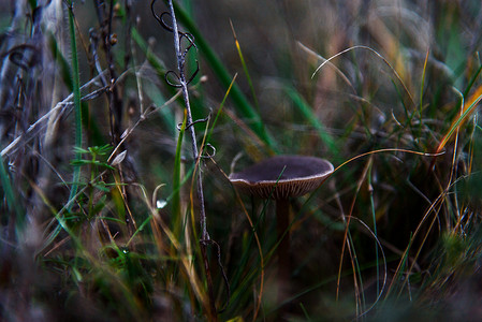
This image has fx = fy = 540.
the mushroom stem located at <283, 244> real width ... 0.4 cm.
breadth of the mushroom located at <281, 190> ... 3.4 cm.
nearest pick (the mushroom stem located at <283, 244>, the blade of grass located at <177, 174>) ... The blade of grass.
